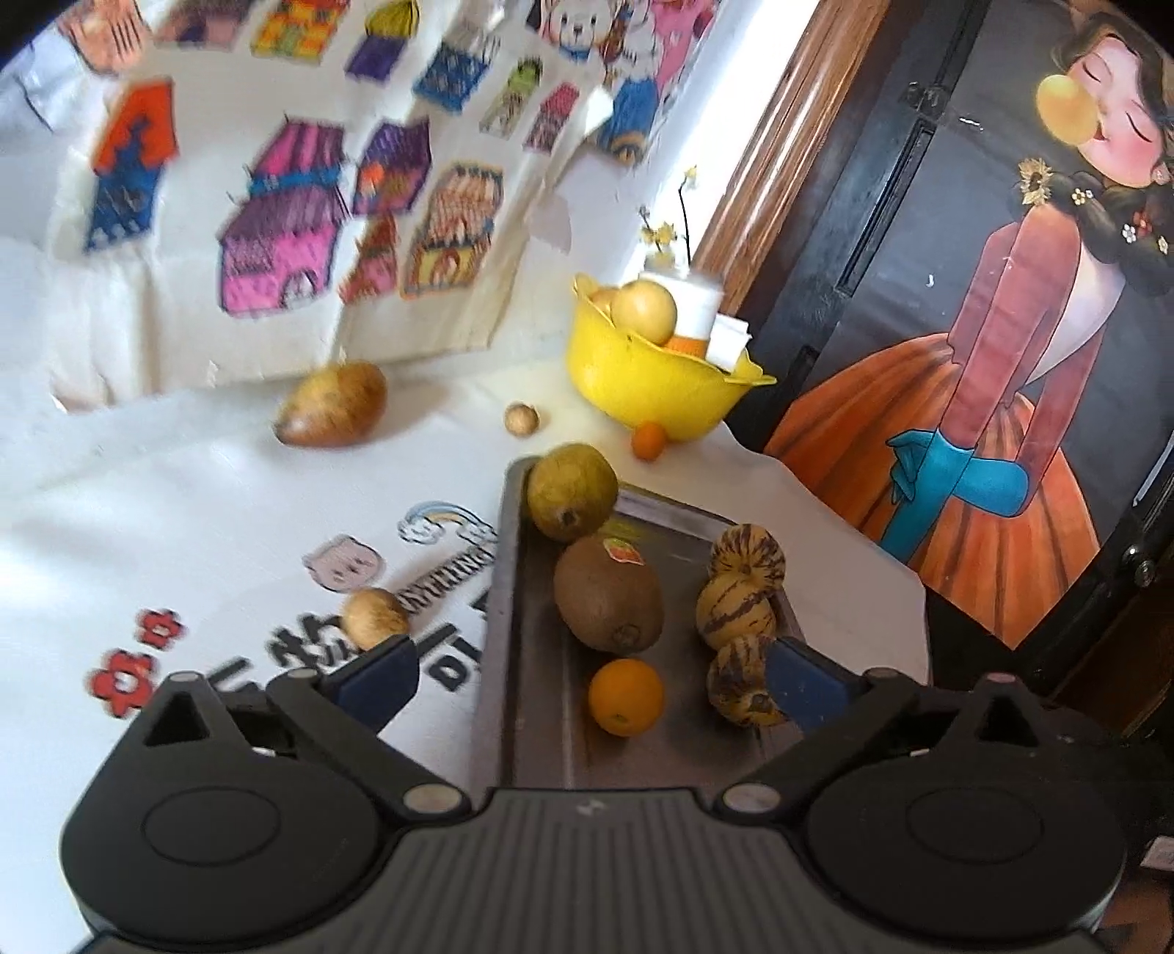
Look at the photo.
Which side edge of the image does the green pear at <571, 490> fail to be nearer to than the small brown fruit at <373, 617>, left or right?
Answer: left
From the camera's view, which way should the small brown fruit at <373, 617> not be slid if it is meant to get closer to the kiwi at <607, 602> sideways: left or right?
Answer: left
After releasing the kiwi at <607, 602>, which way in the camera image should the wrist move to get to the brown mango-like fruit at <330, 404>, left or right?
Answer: left
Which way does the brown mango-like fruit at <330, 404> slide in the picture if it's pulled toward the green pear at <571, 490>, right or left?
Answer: right
